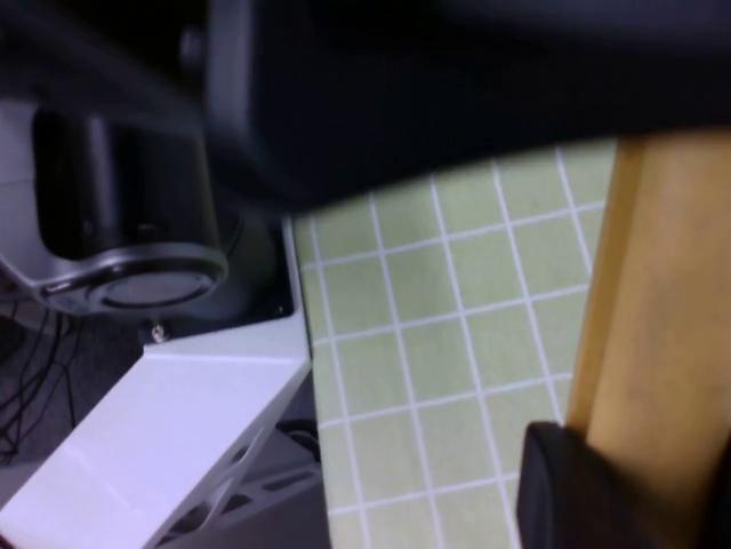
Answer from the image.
What distance is the flat orange-yellow handle @ (x=663, y=287) from the camera at? No need to be exact. Reply in plain English. 80mm or so.
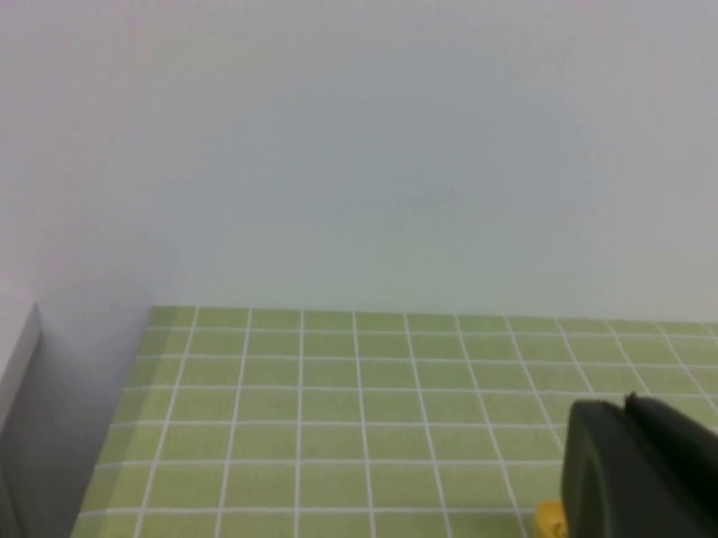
What distance is the dustpan handle @ (x=550, y=519) from the camera at? No need to be exact. Reply in plain English. 424mm or so.
